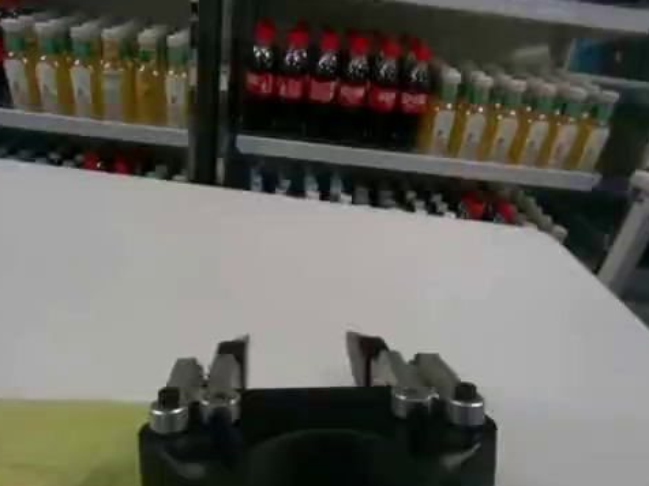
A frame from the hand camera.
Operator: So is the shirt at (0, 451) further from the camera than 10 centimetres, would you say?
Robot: yes
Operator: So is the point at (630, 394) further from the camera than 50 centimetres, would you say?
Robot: no
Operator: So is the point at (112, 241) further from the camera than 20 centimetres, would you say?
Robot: yes
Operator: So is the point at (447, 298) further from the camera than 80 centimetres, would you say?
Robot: no
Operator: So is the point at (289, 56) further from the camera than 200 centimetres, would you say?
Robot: no
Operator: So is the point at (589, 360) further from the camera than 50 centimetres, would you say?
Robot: no
